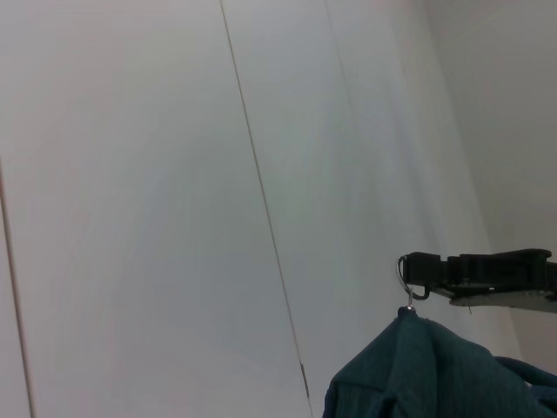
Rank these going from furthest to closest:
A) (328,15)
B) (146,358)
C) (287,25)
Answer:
(328,15)
(287,25)
(146,358)

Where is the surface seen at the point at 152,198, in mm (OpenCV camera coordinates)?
(-133, -14, 589)

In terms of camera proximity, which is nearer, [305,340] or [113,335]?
[113,335]

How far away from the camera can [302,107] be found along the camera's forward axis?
918 millimetres

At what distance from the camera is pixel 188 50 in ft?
2.340

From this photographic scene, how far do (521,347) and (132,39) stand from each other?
55.72 inches

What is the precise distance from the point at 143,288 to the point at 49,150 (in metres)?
0.163

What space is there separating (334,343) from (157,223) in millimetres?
360

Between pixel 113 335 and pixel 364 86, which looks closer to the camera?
pixel 113 335

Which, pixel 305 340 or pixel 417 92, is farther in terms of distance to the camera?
pixel 417 92

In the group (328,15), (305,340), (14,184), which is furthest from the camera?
(328,15)

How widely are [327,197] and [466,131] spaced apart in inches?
37.67

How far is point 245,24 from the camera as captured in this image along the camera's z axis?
0.850 metres

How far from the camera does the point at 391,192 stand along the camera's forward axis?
111.2 cm

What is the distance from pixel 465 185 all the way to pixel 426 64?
37.4cm

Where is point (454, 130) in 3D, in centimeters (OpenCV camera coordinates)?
(56.0, -25.1, 164.4)

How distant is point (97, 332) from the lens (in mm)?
493

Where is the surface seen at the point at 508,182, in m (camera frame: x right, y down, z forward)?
(0.702, -0.087, 1.593)

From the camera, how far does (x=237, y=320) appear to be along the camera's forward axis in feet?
2.117

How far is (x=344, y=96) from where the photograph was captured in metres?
1.064

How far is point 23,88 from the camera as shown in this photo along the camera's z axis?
0.499 meters

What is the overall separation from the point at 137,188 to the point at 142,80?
14.0cm

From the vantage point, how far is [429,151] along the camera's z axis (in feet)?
4.551
